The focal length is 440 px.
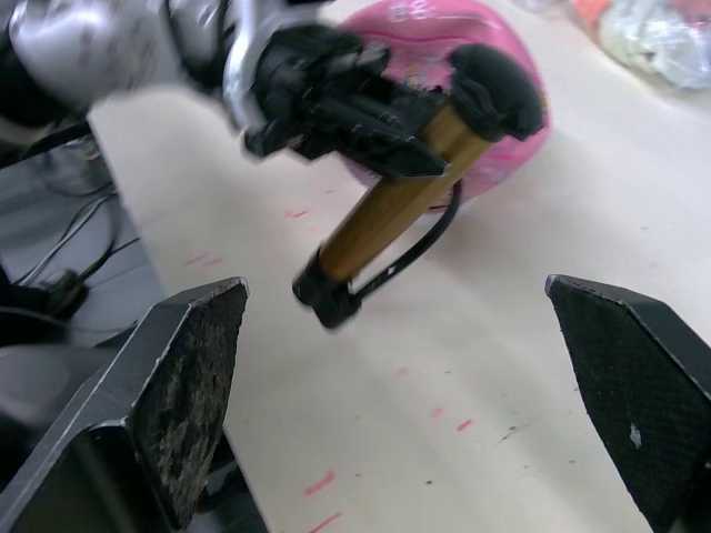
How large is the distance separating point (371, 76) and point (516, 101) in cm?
8.3

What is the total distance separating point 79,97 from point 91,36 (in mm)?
45

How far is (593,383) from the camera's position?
0.271 feet

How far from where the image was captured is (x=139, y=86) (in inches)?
10.00

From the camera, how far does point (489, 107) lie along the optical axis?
16.6cm

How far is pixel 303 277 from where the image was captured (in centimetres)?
25.7

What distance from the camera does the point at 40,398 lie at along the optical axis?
14.54 inches

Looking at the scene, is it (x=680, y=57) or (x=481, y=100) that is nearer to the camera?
(x=481, y=100)

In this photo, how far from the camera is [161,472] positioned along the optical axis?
0.201ft

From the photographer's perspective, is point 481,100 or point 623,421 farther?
point 481,100

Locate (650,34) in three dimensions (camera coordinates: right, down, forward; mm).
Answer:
(336, -254, 490)

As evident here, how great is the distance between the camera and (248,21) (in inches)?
7.92

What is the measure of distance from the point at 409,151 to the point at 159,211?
0.30 m

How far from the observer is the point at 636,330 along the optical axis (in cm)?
7.1

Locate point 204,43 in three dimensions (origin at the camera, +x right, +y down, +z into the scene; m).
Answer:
(-0.077, -0.111, 0.223)

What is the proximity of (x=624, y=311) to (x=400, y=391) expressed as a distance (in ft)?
0.77

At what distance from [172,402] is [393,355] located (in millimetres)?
255

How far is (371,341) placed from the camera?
12.42 inches

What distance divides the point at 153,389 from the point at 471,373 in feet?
0.89

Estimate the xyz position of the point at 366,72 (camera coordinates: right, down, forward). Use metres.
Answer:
(0.006, -0.093, 0.217)

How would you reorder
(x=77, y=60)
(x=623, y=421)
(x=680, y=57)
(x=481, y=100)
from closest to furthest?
(x=623, y=421) → (x=481, y=100) → (x=77, y=60) → (x=680, y=57)

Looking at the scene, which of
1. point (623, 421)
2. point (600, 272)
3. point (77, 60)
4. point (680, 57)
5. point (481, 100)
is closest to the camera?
point (623, 421)

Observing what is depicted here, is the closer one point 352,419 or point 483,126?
point 483,126
